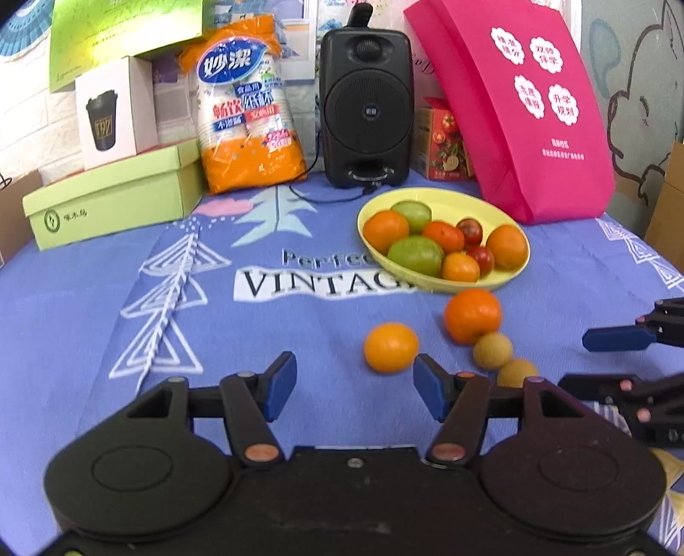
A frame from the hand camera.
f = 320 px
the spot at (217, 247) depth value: 309 millimeters.
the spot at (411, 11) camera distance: 375 millimeters.
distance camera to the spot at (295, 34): 385 millimeters.
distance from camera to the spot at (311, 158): 510 millimeters.
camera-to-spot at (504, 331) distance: 224 millimeters.
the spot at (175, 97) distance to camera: 389 millimeters.
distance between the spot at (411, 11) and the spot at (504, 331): 506 millimeters.
